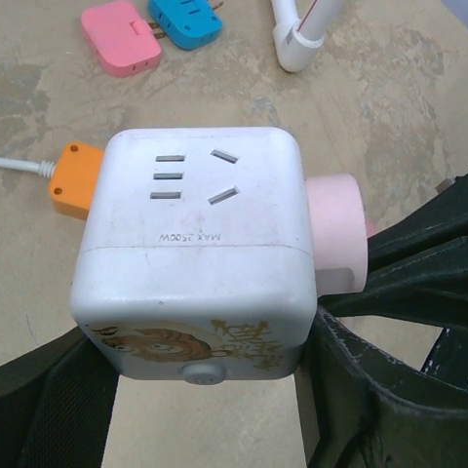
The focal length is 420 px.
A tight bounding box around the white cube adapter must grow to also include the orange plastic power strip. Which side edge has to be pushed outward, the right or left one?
left

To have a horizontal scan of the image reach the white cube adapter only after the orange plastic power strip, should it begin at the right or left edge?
left

